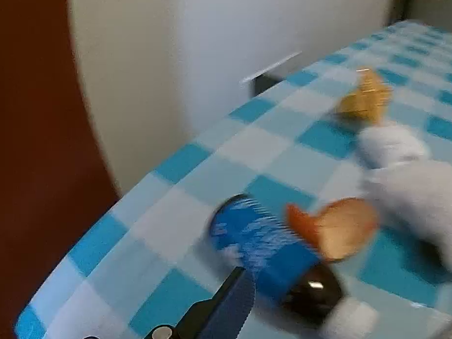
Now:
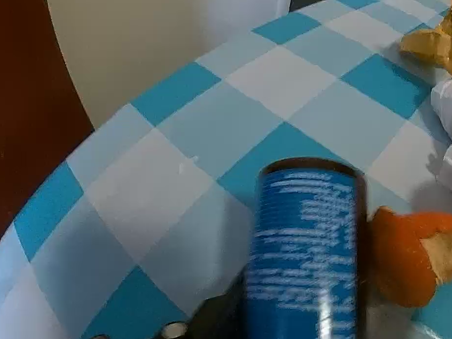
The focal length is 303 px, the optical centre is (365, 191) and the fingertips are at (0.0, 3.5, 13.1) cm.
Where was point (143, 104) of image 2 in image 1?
[163, 171]
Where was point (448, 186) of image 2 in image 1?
[376, 196]
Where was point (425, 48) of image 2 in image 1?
[351, 107]
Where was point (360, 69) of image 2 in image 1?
[309, 132]
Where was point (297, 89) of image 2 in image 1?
[266, 152]
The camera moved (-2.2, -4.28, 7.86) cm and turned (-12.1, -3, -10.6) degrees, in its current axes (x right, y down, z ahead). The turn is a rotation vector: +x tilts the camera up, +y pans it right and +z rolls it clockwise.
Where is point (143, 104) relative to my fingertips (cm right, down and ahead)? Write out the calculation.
In image 1: (163, 171)
Lens distortion: too large to triangulate
Estimated depth ~ 14.7 cm
Right of the camera ~ -13.9 cm
Down from the camera ~ -5.5 cm
Offset = (right, down, depth) - fingertips = (-13.9, -5.5, 14.7) - (0.0, 3.5, 13.1) = (-13.9, -9.0, 1.6) cm
Would closing now pinch that exact spot? no
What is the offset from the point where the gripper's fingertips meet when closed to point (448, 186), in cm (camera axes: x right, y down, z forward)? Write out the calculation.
In image 1: (376, 196)
Lens distortion: small
Without the rotation = (376, 196) rotated by (12.1, 3, 10.6) degrees = (397, 135)
Shift in x = 397 - 448 = -51 px
Pixels from centre = 397 - 365 = 32 px
Depth = (focal length * move right - pixels from centre * move ahead) / shift = (303 * (-2.2) - 32 * 7.86) / (-51) = (-666.6 - 251.52) / (-51) = -918.12 / (-51) = 18.0 cm
Right of the camera ~ 5.1 cm
Down from the camera ~ -0.3 cm
Offset = (right, down, depth) - fingertips = (5.1, -0.3, 18.0) - (0.0, 3.5, 13.1) = (5.1, -3.8, 4.9) cm
Would closing now pinch that exact spot? no
